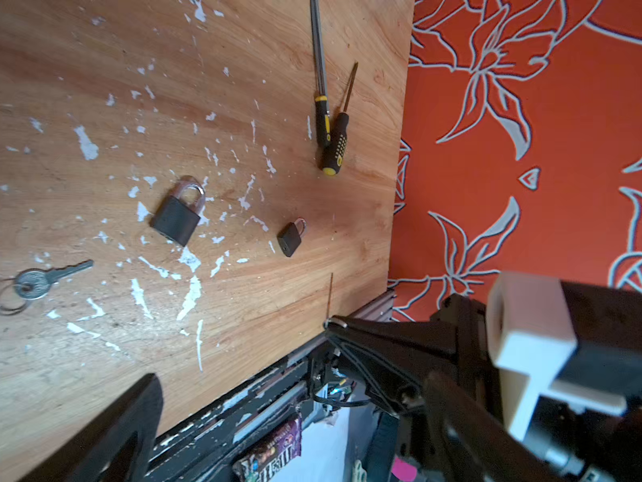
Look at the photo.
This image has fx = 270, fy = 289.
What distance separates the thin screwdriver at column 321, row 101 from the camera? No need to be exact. 14 inches
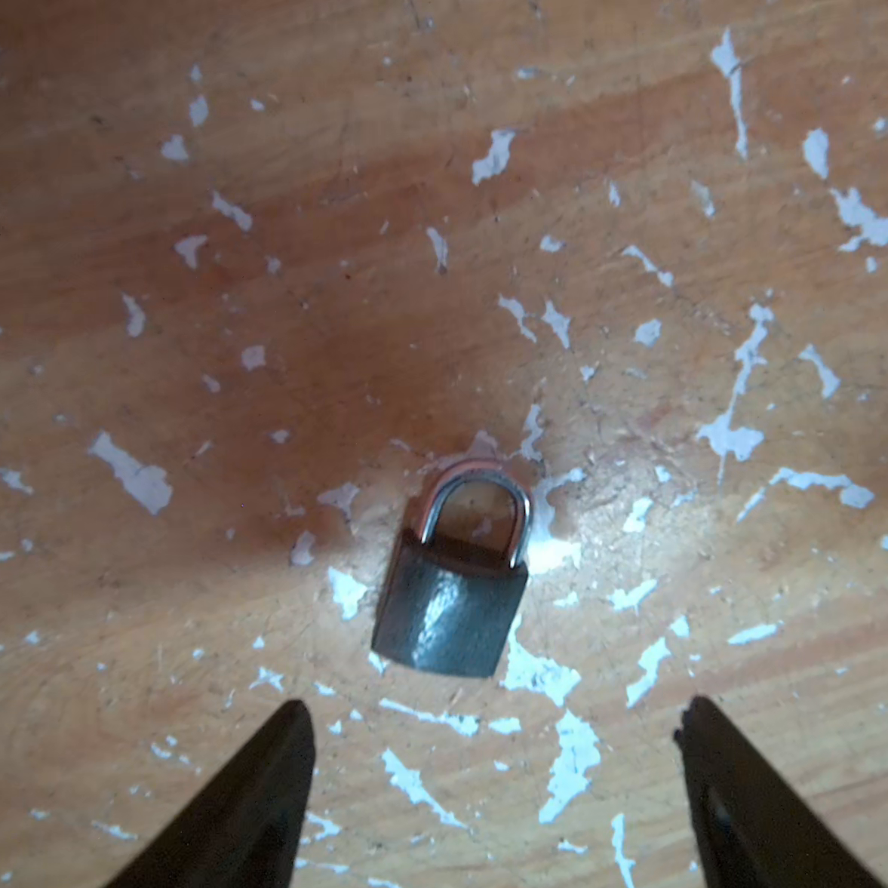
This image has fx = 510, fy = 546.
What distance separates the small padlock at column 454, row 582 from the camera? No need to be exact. 5 inches
